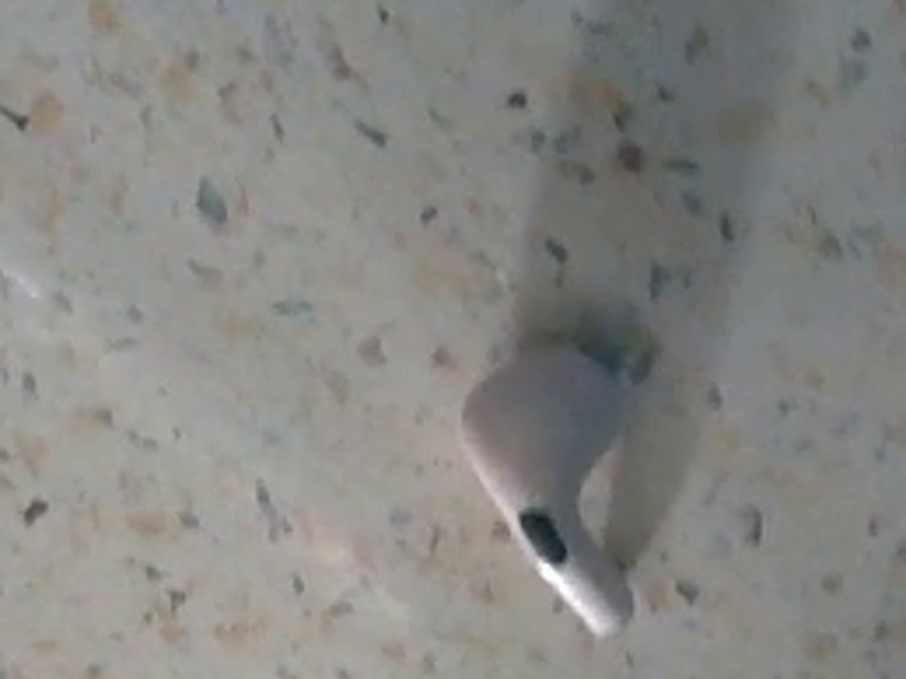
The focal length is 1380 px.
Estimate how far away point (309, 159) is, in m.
0.13
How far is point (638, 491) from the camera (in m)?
0.14
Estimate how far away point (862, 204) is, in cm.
13.0
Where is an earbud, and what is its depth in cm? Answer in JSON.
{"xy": [547, 477], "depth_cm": 13.7}
